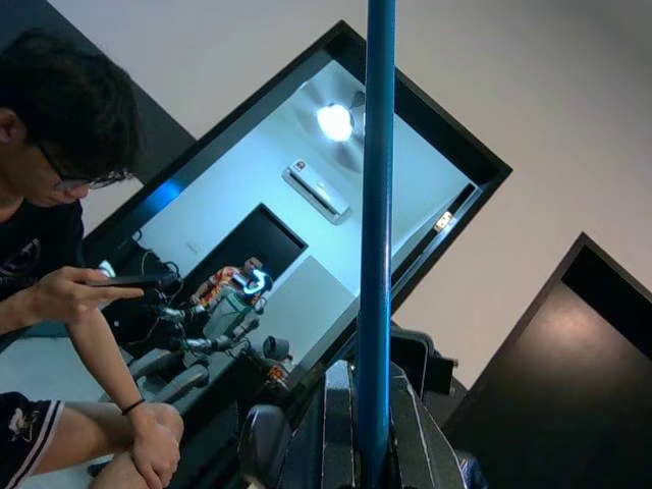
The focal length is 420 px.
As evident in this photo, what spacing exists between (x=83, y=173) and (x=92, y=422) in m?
0.484

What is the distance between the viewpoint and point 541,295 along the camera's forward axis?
1.351 metres

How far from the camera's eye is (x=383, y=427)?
0.239 feet

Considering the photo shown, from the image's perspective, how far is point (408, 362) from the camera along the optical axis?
0.251 meters

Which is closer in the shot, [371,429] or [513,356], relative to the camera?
[371,429]

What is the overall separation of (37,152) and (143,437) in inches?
20.97

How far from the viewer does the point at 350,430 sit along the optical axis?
76 millimetres

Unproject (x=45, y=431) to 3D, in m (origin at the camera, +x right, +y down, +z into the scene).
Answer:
(-0.492, 0.325, 0.714)

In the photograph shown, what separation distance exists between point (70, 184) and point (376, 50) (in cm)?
60.1

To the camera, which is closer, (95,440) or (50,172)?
(50,172)

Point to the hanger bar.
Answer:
(374,246)

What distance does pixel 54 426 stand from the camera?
0.727 meters

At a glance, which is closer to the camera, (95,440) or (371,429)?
(371,429)

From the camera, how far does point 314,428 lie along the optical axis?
78 mm

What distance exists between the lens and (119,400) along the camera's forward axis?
76.6 cm

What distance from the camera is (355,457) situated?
0.232ft

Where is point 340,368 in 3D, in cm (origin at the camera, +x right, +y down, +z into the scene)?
(0.3, 2.8, 9.4)
